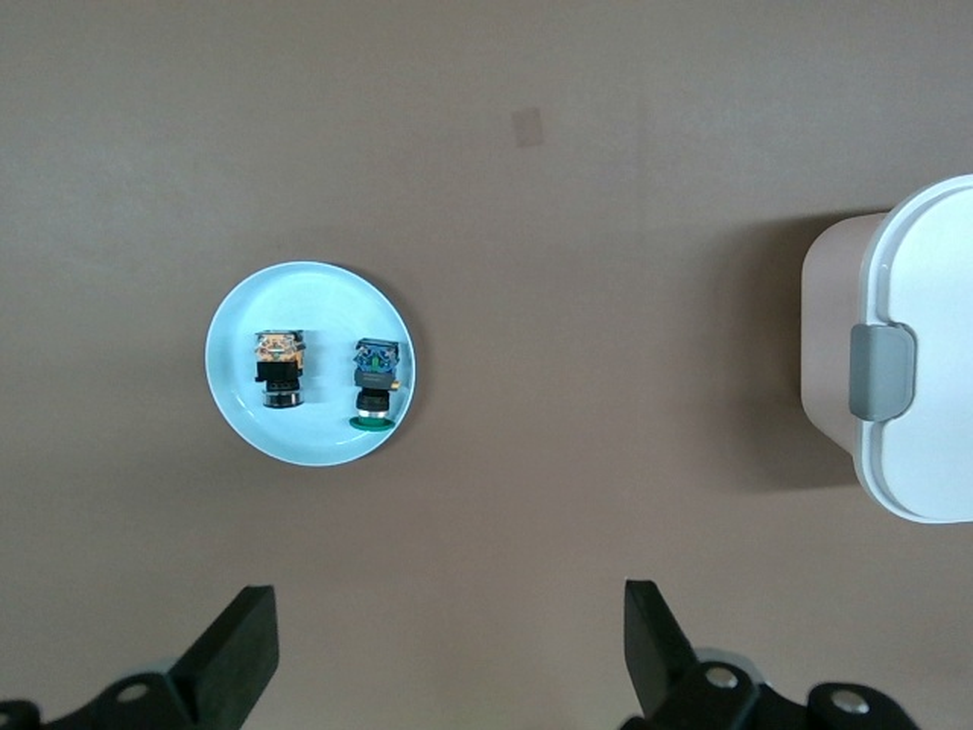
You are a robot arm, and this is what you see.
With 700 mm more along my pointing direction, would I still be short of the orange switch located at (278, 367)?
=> nope
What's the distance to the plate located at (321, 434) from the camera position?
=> 546 mm
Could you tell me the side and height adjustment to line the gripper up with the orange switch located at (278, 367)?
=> left 172 mm and up 36 mm
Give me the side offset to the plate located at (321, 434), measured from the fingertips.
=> left 148 mm
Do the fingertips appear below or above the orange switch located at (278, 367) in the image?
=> below
